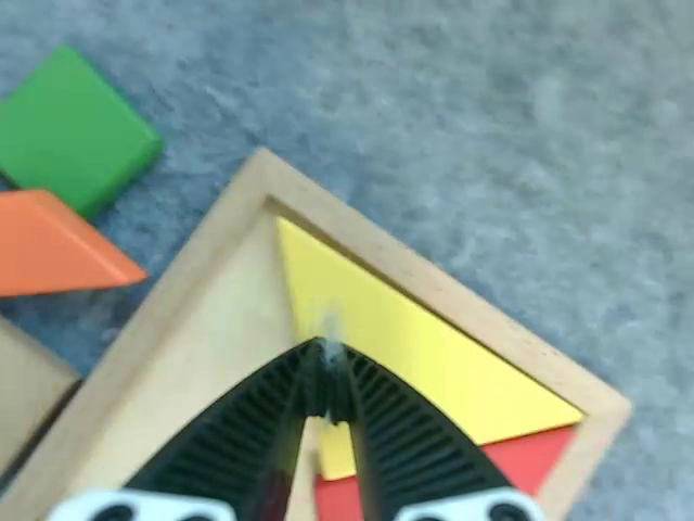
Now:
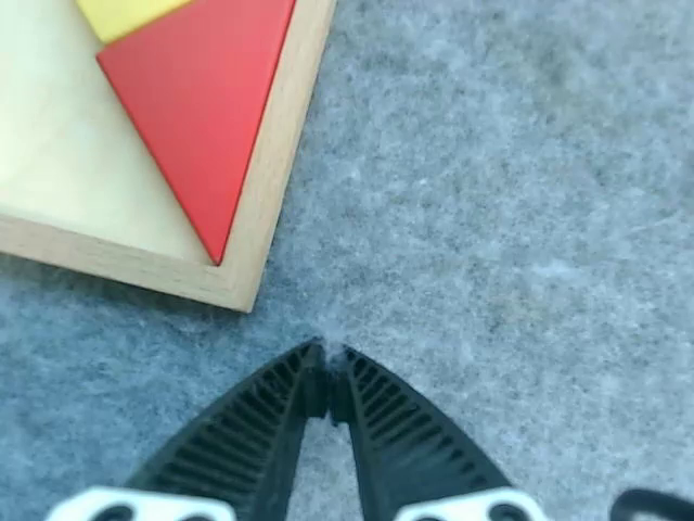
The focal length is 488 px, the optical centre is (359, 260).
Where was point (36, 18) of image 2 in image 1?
hidden
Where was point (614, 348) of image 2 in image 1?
out of view
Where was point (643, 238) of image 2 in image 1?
out of view
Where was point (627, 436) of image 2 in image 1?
out of view
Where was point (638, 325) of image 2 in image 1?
out of view
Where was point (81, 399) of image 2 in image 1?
out of view
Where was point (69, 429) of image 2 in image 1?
out of view
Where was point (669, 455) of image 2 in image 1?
out of view
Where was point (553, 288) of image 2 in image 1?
out of view
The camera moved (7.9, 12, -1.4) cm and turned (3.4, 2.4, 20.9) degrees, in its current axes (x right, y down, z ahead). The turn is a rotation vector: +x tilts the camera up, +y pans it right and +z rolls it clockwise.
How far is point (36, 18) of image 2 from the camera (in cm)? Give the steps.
Same point in image 1: hidden, so can't triangulate
Estimated depth: about 14.2 cm
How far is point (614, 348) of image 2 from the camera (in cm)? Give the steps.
Same point in image 1: out of view, so can't triangulate
Estimated depth: about 13.8 cm
